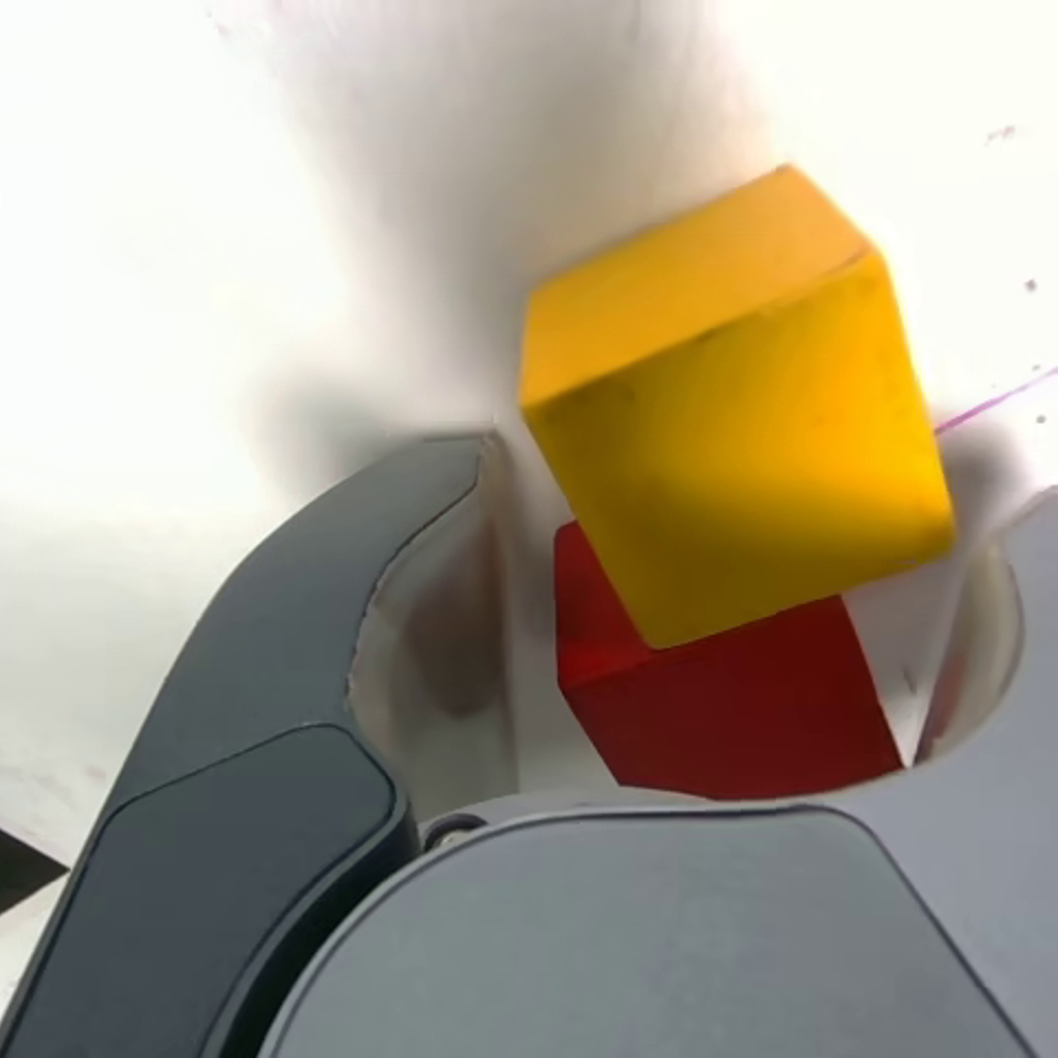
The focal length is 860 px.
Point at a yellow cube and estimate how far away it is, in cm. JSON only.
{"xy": [721, 397], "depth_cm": 9.1}
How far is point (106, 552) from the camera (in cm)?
16.2
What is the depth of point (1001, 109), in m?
0.110
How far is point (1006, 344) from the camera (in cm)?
12.8
